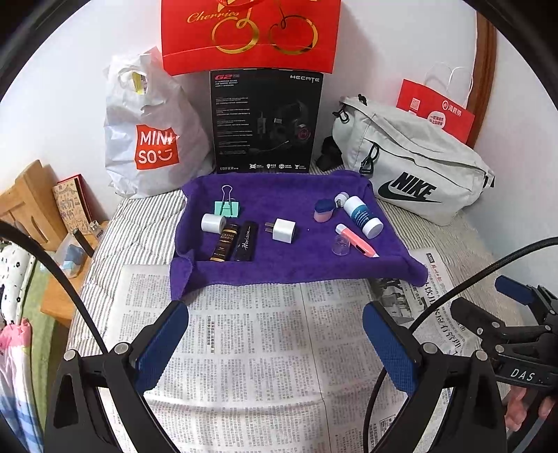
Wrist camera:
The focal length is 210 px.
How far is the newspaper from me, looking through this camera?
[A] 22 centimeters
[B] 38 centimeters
A
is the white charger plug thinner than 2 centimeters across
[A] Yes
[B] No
B
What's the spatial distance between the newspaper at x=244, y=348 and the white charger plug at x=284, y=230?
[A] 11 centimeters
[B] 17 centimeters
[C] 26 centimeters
B
